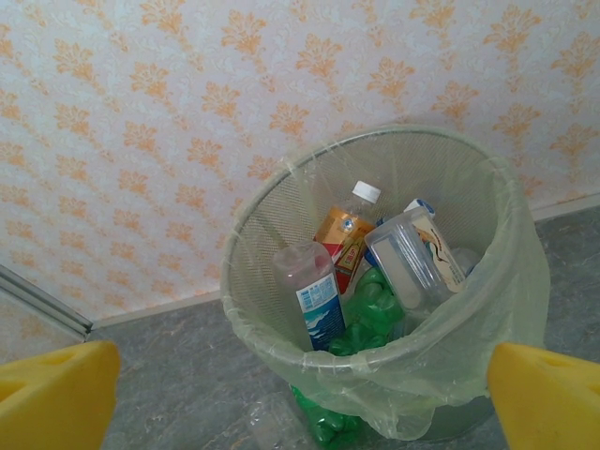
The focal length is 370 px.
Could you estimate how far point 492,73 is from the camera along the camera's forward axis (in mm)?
452

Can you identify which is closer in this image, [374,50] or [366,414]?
[366,414]

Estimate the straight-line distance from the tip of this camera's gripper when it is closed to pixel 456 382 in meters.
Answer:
0.17

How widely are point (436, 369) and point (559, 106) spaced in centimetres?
43.7

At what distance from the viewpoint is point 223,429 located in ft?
1.80

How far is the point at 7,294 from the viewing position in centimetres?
78.2

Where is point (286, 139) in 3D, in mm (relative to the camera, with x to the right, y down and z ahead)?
(-25, -120, 532)

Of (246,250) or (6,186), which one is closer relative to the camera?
(246,250)

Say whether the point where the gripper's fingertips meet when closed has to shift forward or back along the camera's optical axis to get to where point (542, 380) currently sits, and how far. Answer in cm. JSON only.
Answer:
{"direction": "back", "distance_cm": 1.9}

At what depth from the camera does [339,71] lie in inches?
18.12

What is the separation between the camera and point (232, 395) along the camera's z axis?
1.910ft

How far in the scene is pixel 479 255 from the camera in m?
0.40

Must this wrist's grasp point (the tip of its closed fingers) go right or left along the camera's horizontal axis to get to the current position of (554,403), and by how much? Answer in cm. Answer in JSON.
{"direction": "right", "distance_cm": 4.9}

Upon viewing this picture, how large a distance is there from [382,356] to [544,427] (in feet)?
0.51

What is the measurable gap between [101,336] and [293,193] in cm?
67.6

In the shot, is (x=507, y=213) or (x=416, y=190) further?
(x=416, y=190)

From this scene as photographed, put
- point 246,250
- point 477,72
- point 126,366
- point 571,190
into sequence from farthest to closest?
point 126,366 > point 571,190 > point 477,72 > point 246,250

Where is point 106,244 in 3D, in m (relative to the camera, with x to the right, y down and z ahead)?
(-0.385, 0.043, 0.710)

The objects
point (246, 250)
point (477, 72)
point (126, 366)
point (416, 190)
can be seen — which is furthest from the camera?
point (126, 366)

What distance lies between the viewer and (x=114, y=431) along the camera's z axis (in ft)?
2.08

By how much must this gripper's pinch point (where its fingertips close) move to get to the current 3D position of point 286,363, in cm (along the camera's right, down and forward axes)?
(-1.3, 6.4, 16.3)

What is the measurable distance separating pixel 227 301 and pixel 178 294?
54.9cm

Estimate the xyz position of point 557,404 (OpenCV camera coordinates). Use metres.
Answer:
(0.049, 0.035, 0.070)

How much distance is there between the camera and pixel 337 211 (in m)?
0.42

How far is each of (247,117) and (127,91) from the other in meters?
0.16

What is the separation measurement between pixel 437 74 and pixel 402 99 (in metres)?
0.05

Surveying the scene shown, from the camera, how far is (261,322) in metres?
0.31
